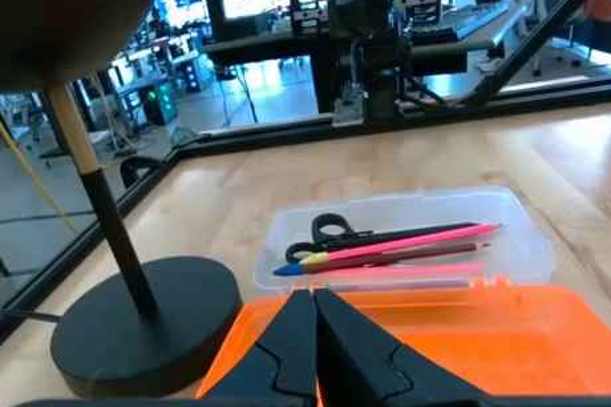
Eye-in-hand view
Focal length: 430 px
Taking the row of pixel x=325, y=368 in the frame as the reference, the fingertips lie above it.
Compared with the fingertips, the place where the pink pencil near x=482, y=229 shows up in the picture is higher.
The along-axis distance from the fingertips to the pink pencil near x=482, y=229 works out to 23.9 centimeters.
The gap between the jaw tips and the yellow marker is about 25.1 centimeters.
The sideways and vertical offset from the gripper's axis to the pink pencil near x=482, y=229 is 16.7 centimeters to the right and 6.8 centimeters down.
